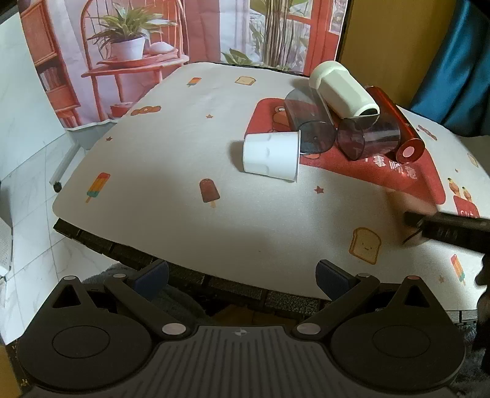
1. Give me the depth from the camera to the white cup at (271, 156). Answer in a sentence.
Its depth is about 0.242 metres.
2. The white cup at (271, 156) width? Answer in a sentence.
I'd estimate 0.063 metres.
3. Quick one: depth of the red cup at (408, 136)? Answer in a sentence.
The camera is 0.276 metres from the red cup at (408, 136).
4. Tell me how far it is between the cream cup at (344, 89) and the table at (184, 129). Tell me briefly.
0.273 metres or so.
